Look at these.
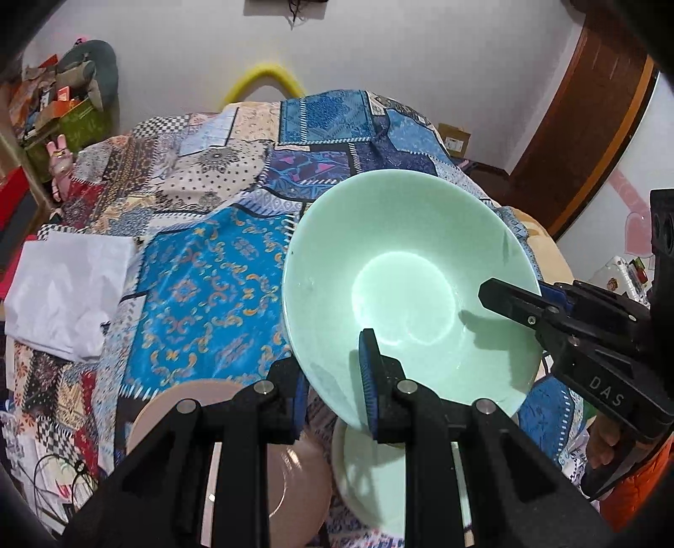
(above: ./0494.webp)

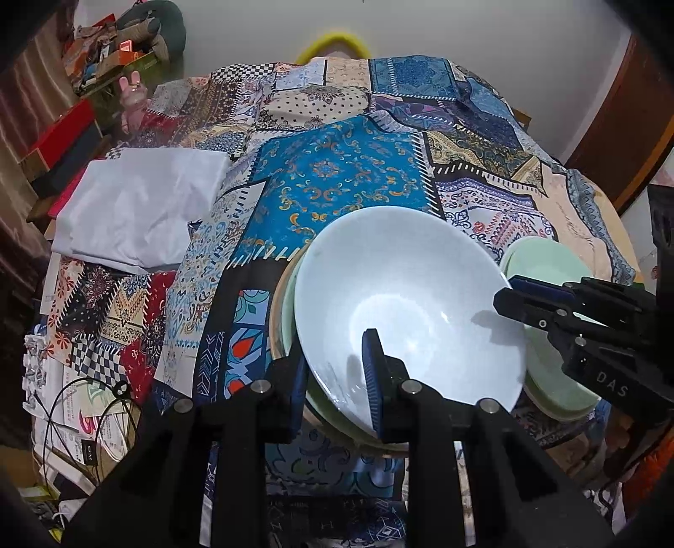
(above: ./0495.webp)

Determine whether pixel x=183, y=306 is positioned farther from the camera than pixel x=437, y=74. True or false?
False
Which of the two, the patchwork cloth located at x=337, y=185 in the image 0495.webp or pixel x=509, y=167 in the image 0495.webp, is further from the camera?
pixel x=509, y=167 in the image 0495.webp
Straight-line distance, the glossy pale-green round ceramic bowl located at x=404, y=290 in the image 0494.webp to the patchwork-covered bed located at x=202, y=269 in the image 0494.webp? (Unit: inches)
9
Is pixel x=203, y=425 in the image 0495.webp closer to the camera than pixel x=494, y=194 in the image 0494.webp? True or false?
True
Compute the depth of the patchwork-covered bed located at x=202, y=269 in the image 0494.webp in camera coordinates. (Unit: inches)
11
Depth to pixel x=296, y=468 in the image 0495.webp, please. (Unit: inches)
6
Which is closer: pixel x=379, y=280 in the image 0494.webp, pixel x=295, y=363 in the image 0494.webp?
pixel x=295, y=363 in the image 0494.webp
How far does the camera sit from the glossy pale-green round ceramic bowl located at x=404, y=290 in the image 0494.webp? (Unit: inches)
6
